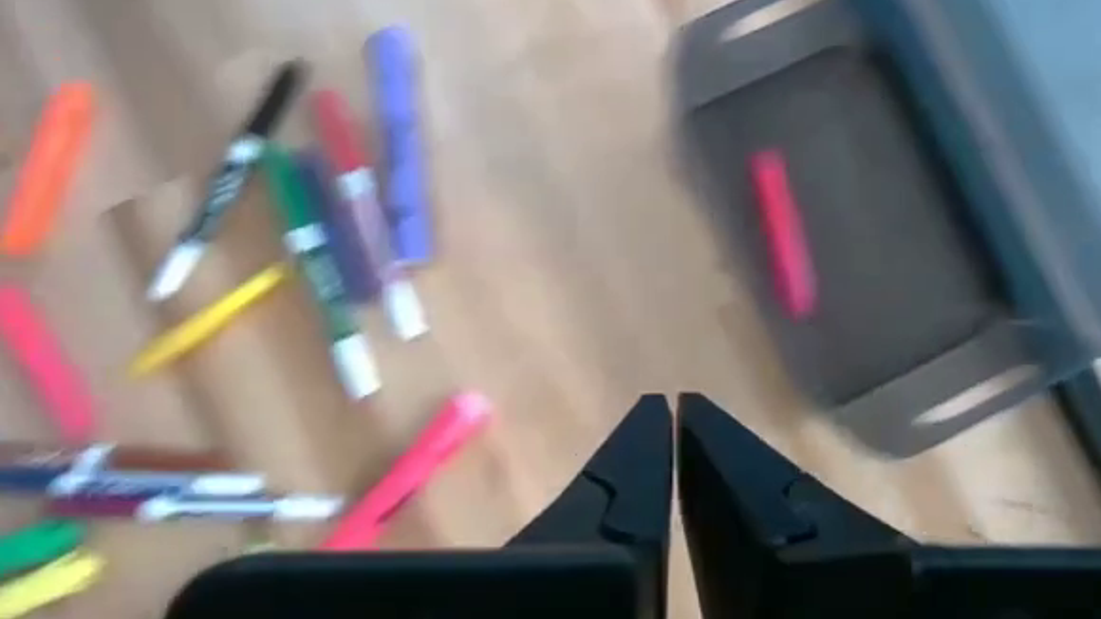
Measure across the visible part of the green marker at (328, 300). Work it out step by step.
True size ≈ 13.6 cm
Opposite edges: (272, 145), (363, 397)
Size in the image = √((363 − 272)² + (397 − 145)²) = 268 px
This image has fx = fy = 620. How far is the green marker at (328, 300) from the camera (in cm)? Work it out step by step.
Distance from the camera = focal length × true size / size in the image = 620 × 13.6 / 268 = 31.5 cm
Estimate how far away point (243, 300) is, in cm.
30.5
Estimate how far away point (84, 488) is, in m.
0.294
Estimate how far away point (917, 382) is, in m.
0.310
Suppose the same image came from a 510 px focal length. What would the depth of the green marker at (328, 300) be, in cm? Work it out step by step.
Distance from the camera = focal length × true size / size in the image = 510 × 13.6 / 268 = 25.9 cm
